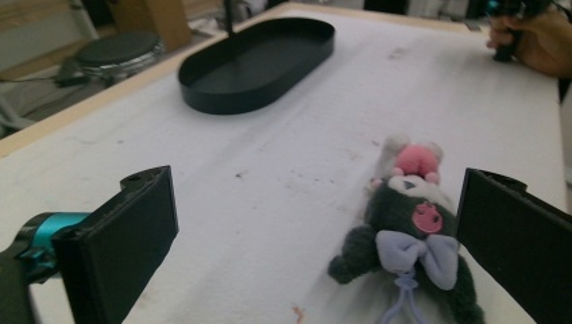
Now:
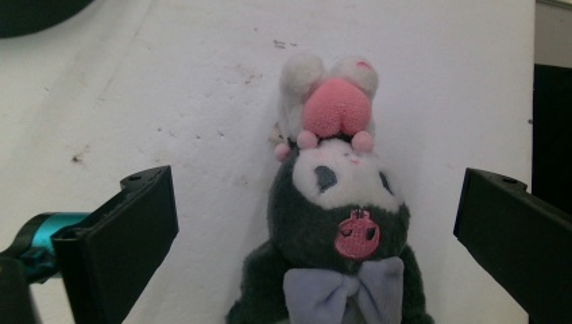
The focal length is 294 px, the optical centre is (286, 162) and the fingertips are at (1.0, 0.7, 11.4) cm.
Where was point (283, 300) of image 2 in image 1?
[375, 248]
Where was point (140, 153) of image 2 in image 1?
[278, 180]
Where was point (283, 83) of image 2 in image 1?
[385, 144]
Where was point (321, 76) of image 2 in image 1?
[409, 143]
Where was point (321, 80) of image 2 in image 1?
[409, 144]
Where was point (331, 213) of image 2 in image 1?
[412, 199]
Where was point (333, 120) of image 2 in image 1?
[416, 162]
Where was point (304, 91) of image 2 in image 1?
[398, 148]
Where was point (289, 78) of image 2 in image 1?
[389, 141]
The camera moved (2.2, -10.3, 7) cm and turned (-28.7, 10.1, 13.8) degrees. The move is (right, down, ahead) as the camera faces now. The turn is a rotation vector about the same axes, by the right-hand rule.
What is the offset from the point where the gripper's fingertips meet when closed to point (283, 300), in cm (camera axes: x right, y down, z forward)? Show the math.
Same point in image 1: (375, 248)
Lens distortion: small
With the camera's turn undone = (375, 248) rotated by (28.7, -10.1, -13.8) degrees = (319, 81)
Parallax in y = 81 - 300 = -219 px
Pixels from centre = 81 - 162 = -81 px
Depth = (focal length × move down - pixels from centre × move ahead) / parallax = (294 × (-10.3) - (-81) × 7) / (-219) = (-3028.2 - (-567)) / (-219) = -2461.2 / (-219) = 11.2 cm
Right of the camera = (x - centre x) × depth / focal length = (283 - 286) × 11.2 / 294 = -0.1 cm
Down from the camera = (y - centre y) × depth / focal length = (300 - 162) × 11.2 / 294 = 5.3 cm
Offset = (right, down, depth) - fingertips = (-0.1, 5.3, 11.2) - (1.0, 0.7, 11.4) = (-1.1, 4.6, -0.2) cm
Would closing now pinch that exact spot? no
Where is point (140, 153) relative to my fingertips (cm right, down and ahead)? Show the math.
Same point in image 1: (278, 180)
Lens distortion: small
With the camera's turn undone = (278, 180) rotated by (28.7, -10.1, -13.8) degrees = (207, 32)
Parallax in y = 32 - 153 = -121 px
Pixels from centre = 32 - 162 = -130 px
Depth = (focal length × move down - pixels from centre × move ahead) / parallax = (294 × (-10.3) - (-130) × 7) / (-121) = (-3028.2 - (-910)) / (-121) = -2118.2 / (-121) = 17.5 cm
Right of the camera = (x - centre x) × depth / focal length = (140 - 286) × 17.5 / 294 = -8.7 cm
Down from the camera = (y - centre y) × depth / focal length = (153 - 162) × 17.5 / 294 = -0.5 cm
Offset = (right, down, depth) - fingertips = (-8.7, -0.5, 17.5) - (1.0, 0.7, 11.4) = (-9.7, -1.2, 6.1) cm
Would closing now pinch that exact spot? no
